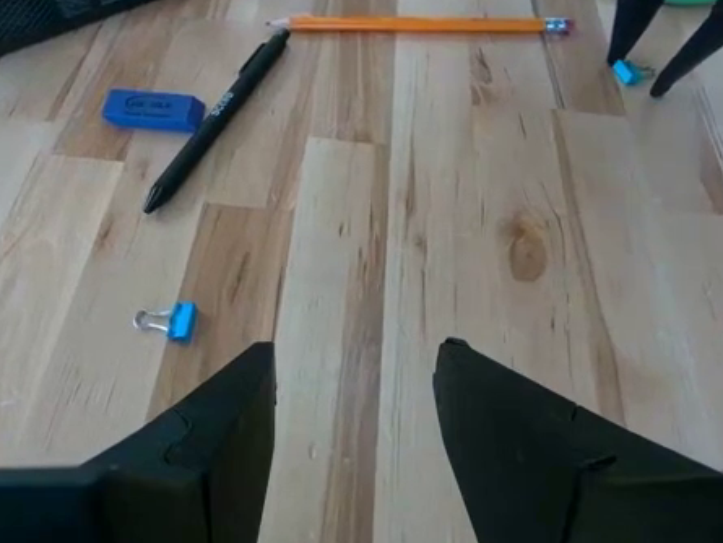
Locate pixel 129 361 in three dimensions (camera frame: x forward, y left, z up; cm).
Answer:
(19.8, 9.1, -3.5)

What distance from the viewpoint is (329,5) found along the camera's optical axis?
326 mm

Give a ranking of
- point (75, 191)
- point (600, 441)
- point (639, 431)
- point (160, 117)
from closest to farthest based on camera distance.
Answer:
point (600, 441) → point (639, 431) → point (75, 191) → point (160, 117)

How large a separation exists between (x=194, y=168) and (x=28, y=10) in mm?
137

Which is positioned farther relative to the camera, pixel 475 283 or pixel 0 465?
pixel 475 283

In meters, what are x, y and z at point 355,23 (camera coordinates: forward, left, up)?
(0.314, 0.005, 0.147)

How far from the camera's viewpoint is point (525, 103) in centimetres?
29.9

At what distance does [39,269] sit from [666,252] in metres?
0.28

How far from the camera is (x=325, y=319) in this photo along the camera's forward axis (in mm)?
218

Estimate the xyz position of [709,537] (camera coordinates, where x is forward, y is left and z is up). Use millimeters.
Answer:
(45, -28, -22)

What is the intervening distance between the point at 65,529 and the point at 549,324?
22.0 cm

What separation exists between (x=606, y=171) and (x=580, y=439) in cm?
24.3

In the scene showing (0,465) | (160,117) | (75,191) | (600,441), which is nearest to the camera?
(600,441)

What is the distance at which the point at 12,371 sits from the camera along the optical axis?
0.19 metres

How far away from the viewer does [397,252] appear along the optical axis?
239 mm

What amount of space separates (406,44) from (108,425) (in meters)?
0.26

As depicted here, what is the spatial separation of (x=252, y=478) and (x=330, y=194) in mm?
185

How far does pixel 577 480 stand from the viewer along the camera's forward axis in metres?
0.06

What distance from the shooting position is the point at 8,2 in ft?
0.86

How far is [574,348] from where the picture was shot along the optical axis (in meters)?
0.23

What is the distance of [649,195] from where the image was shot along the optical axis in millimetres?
274

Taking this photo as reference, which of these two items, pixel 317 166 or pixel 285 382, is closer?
pixel 285 382

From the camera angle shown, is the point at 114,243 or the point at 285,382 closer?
the point at 285,382
